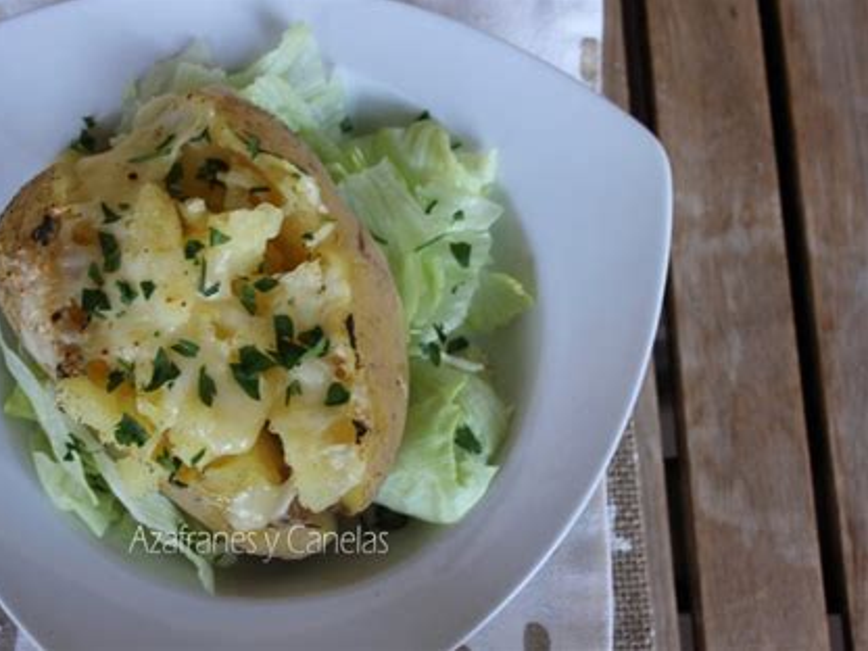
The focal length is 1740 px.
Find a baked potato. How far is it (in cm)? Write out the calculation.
Position in the image: (211, 318)
Edge pixels: (74, 151), (353, 514)
Size in the image = √((353 - 74)² + (514 - 151)²) = 458 px
Real size ≈ 11.6 cm
Depth = focal length · real size / size in the image = 1740 · 11.6 / 458 = 44.1 cm
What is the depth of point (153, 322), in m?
0.436
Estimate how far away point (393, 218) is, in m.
0.500
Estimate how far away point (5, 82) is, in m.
0.497
